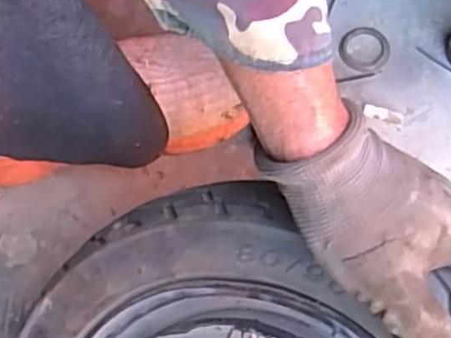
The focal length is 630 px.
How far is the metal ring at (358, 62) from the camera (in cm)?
62.6
